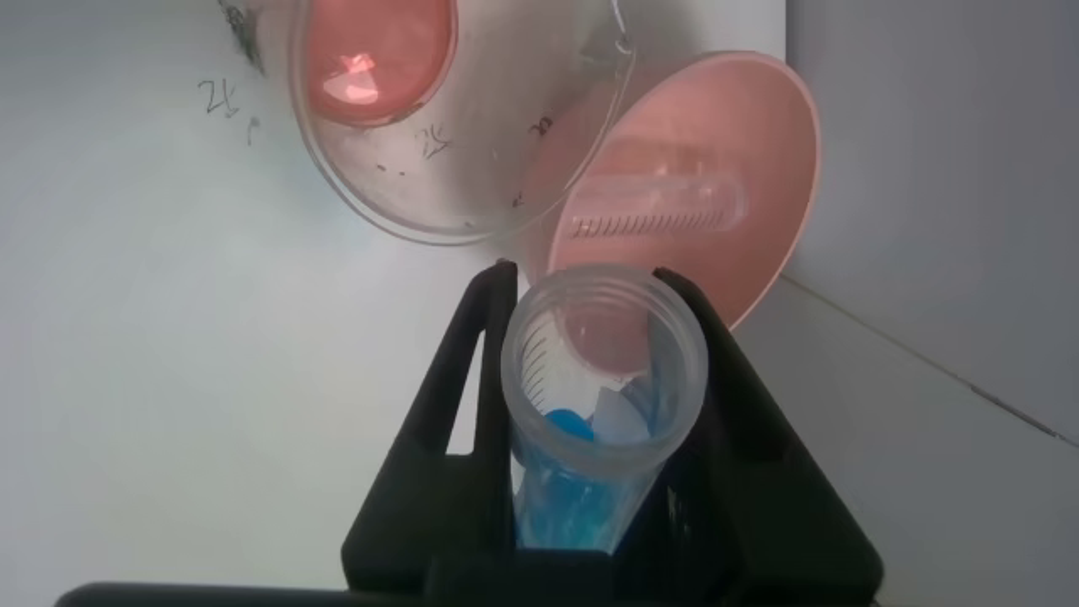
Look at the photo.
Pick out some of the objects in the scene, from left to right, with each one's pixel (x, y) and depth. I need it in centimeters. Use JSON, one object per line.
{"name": "clear round container", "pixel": [429, 118], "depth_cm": 22.4}
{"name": "pink plastic cup", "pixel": [707, 172], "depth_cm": 28.4}

